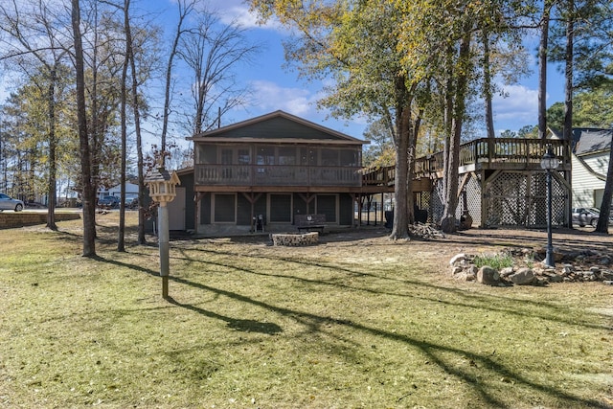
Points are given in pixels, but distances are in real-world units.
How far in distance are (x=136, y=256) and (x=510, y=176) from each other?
14.6 meters

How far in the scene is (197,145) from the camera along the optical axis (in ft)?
60.1

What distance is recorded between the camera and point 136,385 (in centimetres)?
347

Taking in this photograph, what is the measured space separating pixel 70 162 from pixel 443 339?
60.0ft

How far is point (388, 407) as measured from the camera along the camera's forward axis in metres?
3.05

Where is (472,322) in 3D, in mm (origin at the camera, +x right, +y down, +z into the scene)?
(2169, 1537, 5082)

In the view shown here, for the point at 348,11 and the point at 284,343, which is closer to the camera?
the point at 284,343

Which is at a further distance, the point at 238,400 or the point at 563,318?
the point at 563,318

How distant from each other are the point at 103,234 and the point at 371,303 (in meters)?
15.9

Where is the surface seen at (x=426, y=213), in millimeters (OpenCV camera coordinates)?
(5763, 413, 18672)

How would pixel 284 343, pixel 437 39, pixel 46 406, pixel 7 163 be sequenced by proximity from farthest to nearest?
pixel 7 163
pixel 437 39
pixel 284 343
pixel 46 406

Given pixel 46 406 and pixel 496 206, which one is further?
pixel 496 206

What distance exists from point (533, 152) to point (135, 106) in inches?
604

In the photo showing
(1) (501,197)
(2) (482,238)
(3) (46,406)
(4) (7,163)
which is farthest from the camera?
(4) (7,163)

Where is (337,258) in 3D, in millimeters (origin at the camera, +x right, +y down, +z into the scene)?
(842, 1452, 10539)

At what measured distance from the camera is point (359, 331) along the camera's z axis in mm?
4801

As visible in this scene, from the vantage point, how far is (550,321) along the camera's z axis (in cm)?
510

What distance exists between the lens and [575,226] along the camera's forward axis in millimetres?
19688

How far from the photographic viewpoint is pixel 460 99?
38.6ft

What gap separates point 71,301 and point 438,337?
18.9ft

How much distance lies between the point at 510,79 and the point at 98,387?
19.7 m

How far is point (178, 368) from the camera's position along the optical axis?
381cm

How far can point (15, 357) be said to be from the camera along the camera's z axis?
13.5 ft
